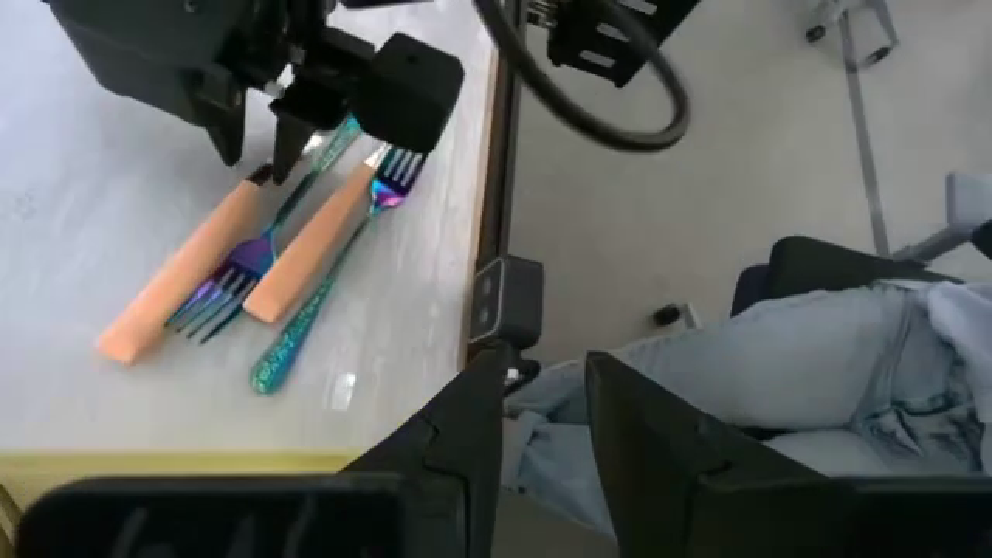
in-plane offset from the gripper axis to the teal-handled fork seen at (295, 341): 119 millimeters to the left, 64 millimeters down.
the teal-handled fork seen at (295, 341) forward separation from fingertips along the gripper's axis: 141 millimeters.
